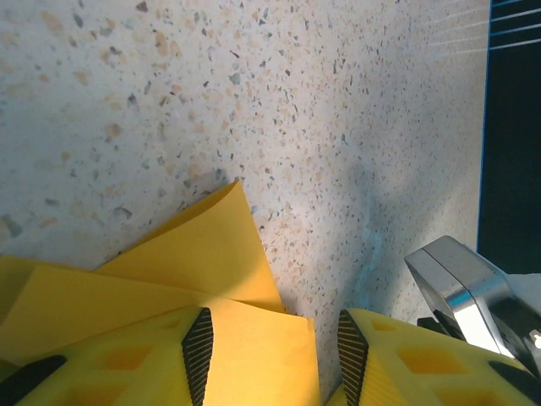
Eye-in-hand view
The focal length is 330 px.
Distance of the spot at column 296, row 57 from the lens? (Unit: mm) Return JSON. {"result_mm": 125}
I need the actual distance from the spot at column 196, row 261 to the spot at column 267, row 36, not the on-screen one. (Unit: mm) Return JSON. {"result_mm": 78}
Compared with the spot at column 90, row 199, is the layered paper near column 204, row 255 farther from the camera? Return JSON. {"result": true}
distance from camera to the spot at column 196, row 261? (Unit: mm) Return JSON. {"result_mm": 96}
what depth is the spot at column 84, row 238 at
(Unit: mm) Return JSON. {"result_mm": 74}
Which is farther out, the spot at column 467, row 20 or the spot at column 112, row 233? Return JSON. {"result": "spot at column 467, row 20"}
does the spot at column 267, row 36 exceed 200 mm in distance from the camera
Return JSON. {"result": false}
Determine the distance from the spot at column 467, row 20 to the layered paper near column 204, row 255. (Unit: mm) Return JSON. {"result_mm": 369}
